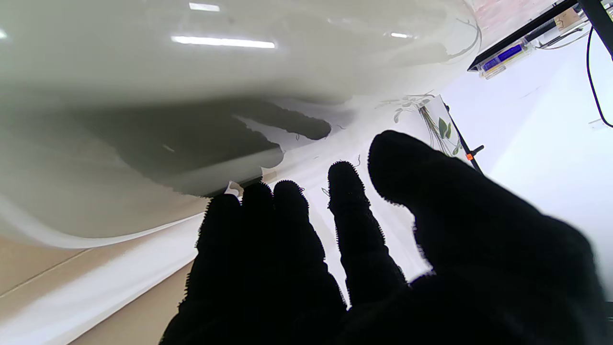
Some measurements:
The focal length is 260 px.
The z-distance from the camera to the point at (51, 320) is 27.5 cm.
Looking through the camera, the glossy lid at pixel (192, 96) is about 7.9 cm away.
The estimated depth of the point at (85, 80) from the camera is 6.3 cm.
